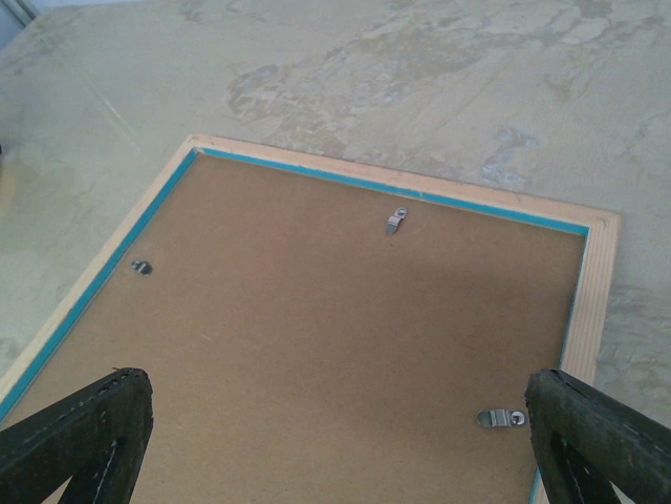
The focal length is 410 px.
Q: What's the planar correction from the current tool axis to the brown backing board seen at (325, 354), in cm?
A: Left by 0.8 centimeters and down by 8.9 centimeters.
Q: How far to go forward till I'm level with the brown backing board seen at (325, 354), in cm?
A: Approx. 11.9 centimeters.
